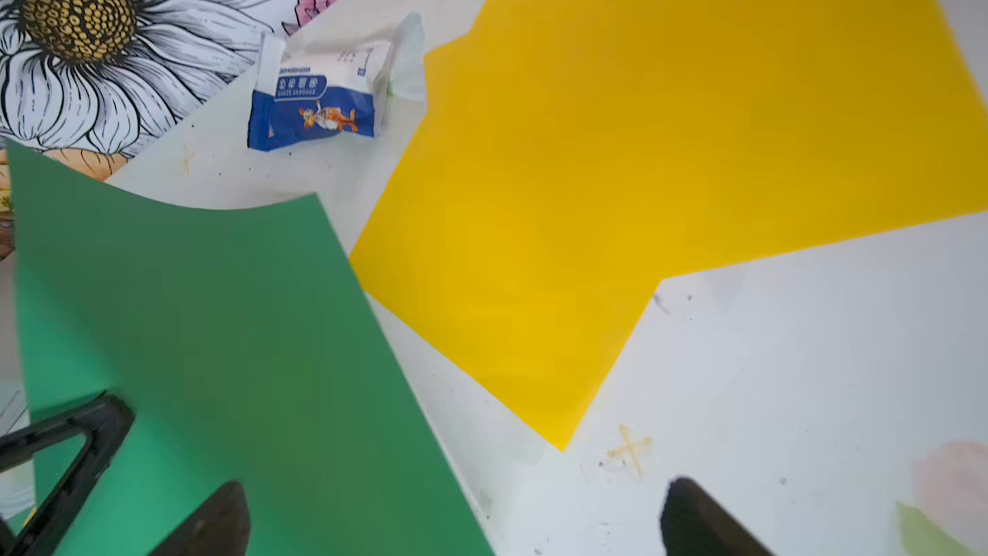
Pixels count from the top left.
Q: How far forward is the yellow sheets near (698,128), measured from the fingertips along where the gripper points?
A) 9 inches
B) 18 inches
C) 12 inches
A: A)
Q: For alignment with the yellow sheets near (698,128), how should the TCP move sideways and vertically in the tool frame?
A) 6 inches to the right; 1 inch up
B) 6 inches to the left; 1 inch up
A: A)
